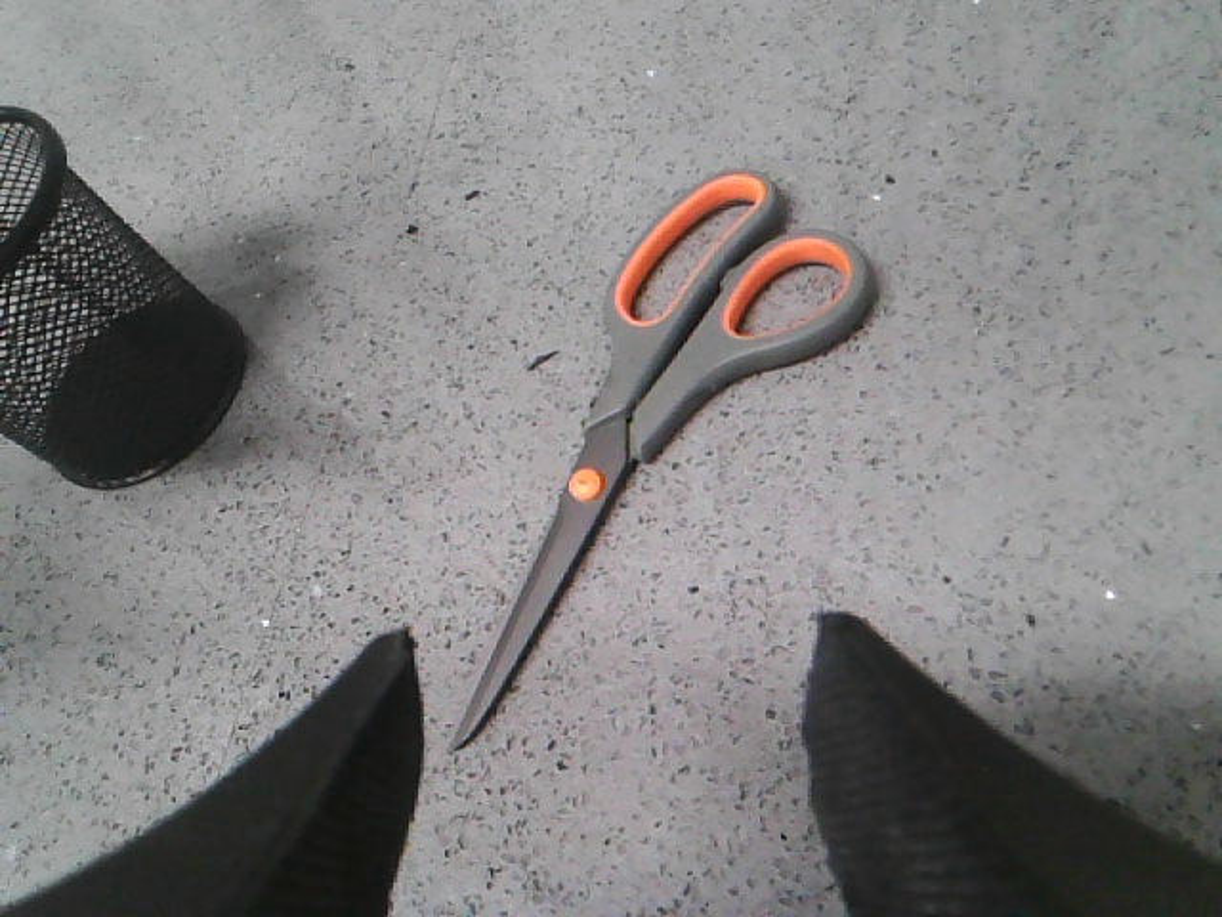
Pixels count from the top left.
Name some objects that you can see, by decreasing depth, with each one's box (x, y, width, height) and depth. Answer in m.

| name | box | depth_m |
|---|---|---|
| black mesh pen holder | [0, 107, 246, 382] | 0.306 |
| gray orange scissors | [451, 172, 423, 577] | 0.289 |

